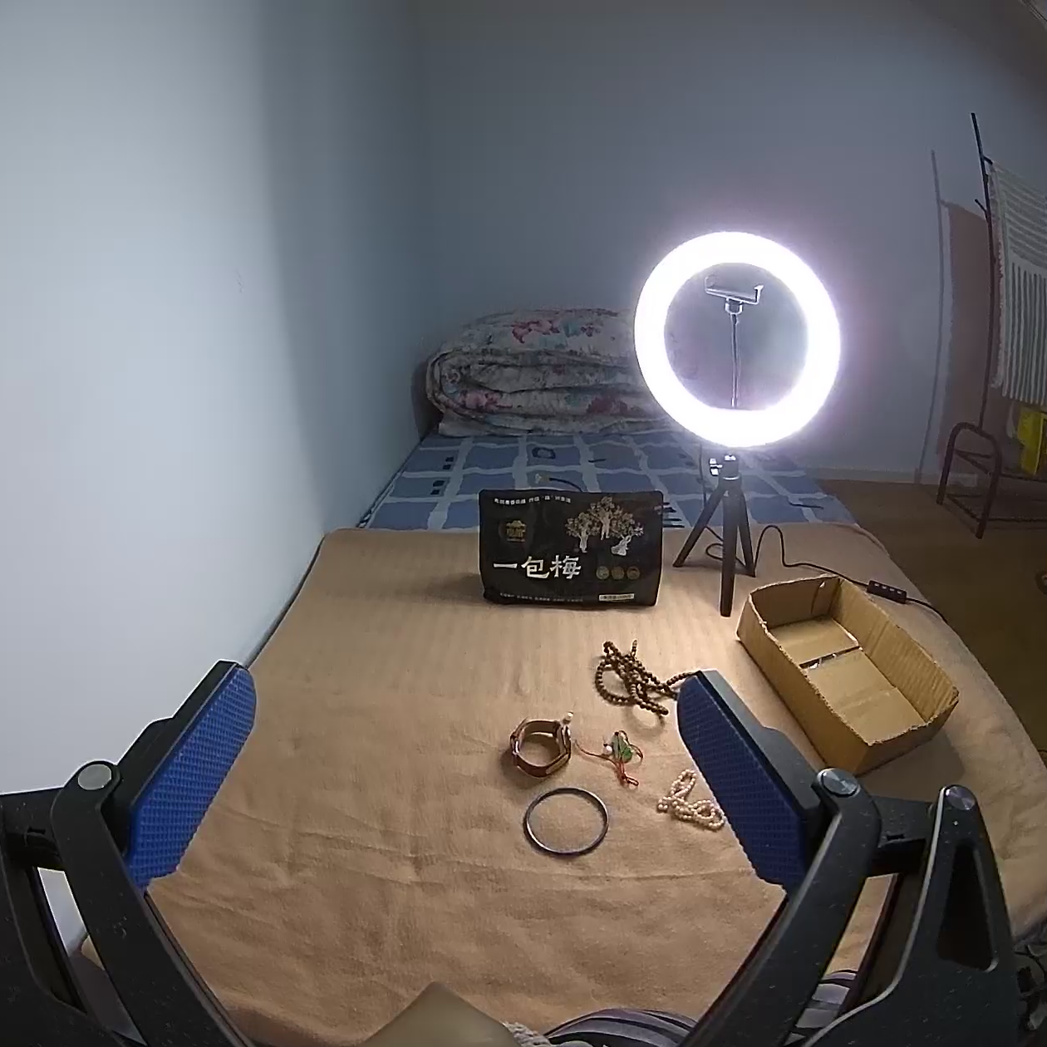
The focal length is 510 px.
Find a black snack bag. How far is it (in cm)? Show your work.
Position in the image: (572, 549)
Edge pixels: (478, 545), (661, 549)
Size in pixels = sqrt((661 - 478)**2 + (549 - 545)**2) = 183 px
Actual size ~ 23.7 cm
Distance = focal length * actual size / size in pixels = 510 * 23.7 / 183 = 66.0 cm
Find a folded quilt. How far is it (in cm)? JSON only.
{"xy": [535, 375], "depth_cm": 132.8}
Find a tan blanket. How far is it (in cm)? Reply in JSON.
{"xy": [377, 832], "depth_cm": 37.9}
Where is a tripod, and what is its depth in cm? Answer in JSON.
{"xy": [729, 507], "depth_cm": 60.5}
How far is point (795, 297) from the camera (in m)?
0.456
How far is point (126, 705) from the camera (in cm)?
38.9
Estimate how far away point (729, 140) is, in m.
1.269
